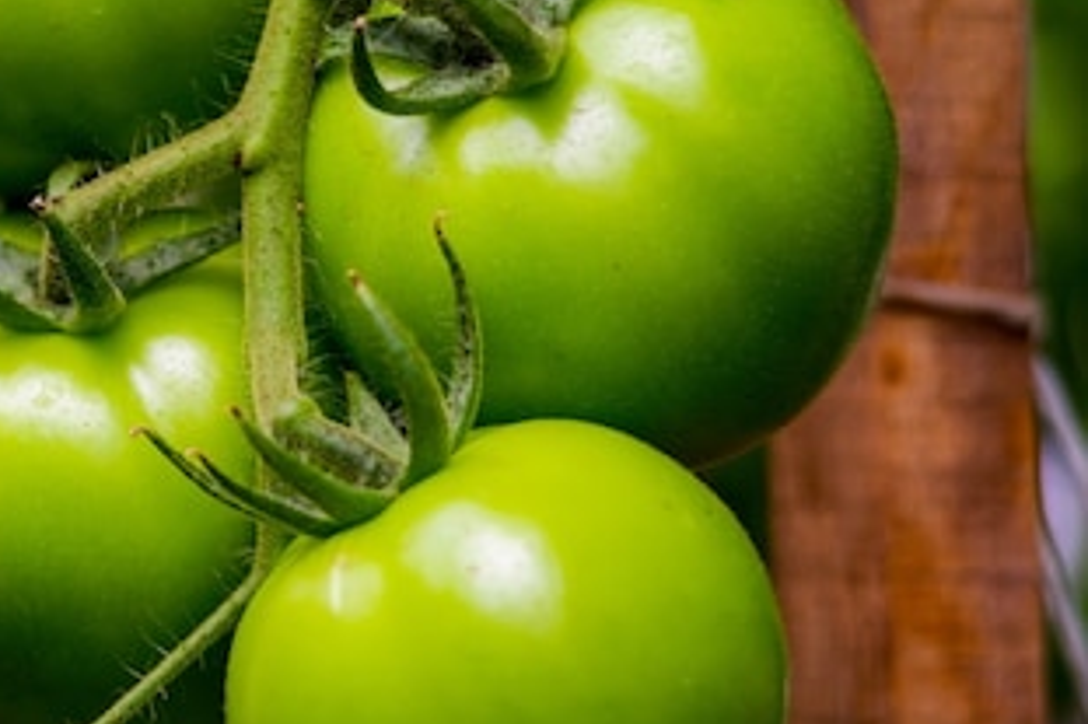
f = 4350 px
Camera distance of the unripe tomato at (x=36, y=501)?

Roughly 49.4 centimeters

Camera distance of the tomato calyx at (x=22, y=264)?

Roughly 50.6 centimeters

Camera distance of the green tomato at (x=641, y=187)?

Roughly 47.2 centimeters

